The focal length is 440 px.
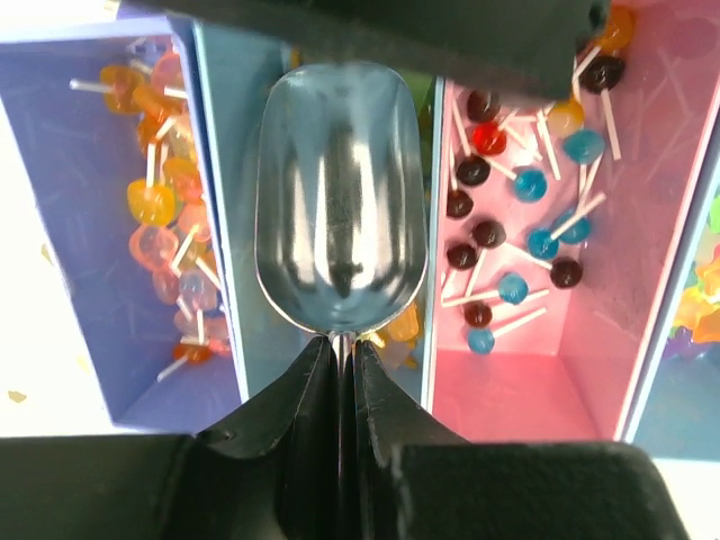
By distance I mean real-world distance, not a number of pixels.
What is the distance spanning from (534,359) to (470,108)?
13.4 cm

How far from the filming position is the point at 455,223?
0.211 meters

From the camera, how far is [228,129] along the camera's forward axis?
0.149 metres

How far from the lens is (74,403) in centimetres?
30.9

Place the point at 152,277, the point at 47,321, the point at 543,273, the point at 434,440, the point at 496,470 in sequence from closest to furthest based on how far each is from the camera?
the point at 496,470
the point at 434,440
the point at 543,273
the point at 152,277
the point at 47,321

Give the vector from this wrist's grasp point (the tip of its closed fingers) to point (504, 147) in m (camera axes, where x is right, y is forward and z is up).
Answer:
(0.068, 0.042, 0.079)

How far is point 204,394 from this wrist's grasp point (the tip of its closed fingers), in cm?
11.9

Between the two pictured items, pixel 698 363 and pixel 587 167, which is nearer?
pixel 587 167

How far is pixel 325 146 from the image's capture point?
13.1 cm

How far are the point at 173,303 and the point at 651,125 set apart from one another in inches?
9.63

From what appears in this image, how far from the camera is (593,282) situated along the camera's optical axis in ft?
0.651

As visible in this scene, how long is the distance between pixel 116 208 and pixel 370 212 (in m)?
0.151

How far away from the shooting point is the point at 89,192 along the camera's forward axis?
0.203 metres

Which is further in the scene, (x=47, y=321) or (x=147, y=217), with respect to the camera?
(x=47, y=321)

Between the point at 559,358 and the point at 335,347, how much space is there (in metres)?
0.153

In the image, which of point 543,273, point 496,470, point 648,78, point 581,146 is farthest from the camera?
point 543,273

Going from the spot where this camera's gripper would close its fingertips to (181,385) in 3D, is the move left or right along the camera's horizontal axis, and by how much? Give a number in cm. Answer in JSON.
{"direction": "left", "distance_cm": 9.2}

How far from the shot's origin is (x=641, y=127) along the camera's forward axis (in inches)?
6.45

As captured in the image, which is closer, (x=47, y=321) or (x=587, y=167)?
(x=587, y=167)

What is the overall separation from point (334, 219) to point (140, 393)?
16.6 cm

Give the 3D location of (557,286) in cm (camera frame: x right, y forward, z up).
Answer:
(9.2, 21.2, -0.6)

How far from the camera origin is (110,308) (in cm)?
21.7

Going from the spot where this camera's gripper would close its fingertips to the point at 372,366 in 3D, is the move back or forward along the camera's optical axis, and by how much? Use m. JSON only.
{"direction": "back", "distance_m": 0.030}

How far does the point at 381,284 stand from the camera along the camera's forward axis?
5.18 inches

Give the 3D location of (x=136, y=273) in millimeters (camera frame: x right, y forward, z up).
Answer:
(-122, 230, 0)

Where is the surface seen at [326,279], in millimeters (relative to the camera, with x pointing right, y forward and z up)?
(-12, 133, -2)

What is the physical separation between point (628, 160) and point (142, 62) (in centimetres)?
21.3
